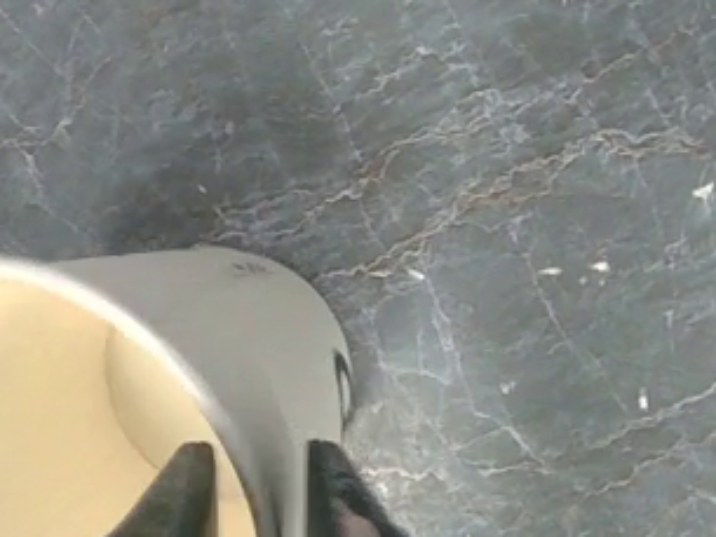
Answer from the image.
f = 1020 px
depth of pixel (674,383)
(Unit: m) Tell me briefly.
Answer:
In camera coordinates, pixel (674,383) has a depth of 0.233 metres.
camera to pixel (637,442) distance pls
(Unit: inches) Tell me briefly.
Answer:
Seen from the camera, pixel (637,442) lies at a depth of 9.3 inches.
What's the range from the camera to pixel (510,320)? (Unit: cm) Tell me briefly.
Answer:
The distance from the camera to pixel (510,320) is 23.6 centimetres.
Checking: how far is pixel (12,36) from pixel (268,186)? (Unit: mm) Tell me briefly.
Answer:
Measured point to point, pixel (12,36) and pixel (268,186) are 73 millimetres apart.
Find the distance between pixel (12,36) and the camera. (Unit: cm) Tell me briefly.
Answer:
Pixel (12,36) has a depth from the camera of 24.3 centimetres.
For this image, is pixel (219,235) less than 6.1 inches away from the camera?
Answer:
Nope
